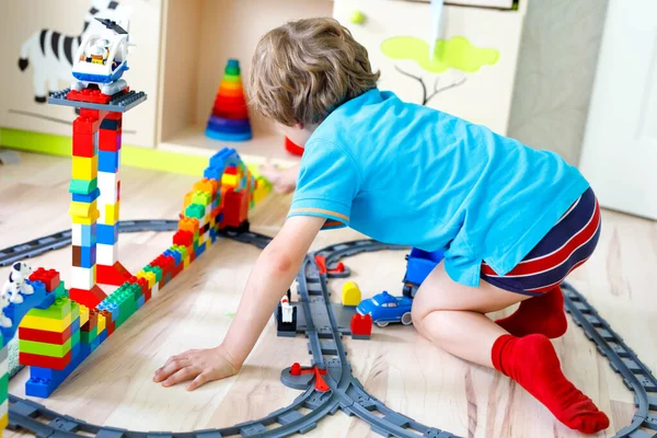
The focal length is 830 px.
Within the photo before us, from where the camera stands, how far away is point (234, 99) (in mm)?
2080

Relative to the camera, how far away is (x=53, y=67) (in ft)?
6.21

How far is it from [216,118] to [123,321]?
1013 mm

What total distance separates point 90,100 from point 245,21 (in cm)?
117

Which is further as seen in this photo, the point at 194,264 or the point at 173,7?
the point at 173,7

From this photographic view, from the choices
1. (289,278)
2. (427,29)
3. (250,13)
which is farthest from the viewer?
(250,13)

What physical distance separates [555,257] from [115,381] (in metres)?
0.60

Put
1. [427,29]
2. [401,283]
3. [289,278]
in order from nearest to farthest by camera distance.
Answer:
[289,278], [401,283], [427,29]

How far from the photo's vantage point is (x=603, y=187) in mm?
2018

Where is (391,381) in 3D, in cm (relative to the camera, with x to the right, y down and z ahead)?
(8, 22, 112)

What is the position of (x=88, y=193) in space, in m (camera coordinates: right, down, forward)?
(-0.31, -0.03, 1.08)

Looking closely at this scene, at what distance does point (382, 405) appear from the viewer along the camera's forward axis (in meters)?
1.04

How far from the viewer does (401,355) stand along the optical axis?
3.92ft

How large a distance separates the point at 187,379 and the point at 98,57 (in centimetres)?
43

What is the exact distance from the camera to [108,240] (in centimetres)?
120

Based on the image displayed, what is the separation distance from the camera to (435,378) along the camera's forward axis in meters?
1.14

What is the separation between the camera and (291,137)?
3.79 ft

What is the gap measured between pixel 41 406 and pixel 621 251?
1234 mm

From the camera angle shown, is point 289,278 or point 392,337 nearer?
point 289,278

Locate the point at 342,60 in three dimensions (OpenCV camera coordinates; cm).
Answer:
(2, -21, 108)

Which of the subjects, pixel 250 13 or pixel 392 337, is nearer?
pixel 392 337

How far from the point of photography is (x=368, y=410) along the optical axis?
1.03m

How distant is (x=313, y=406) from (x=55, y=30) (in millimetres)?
1235
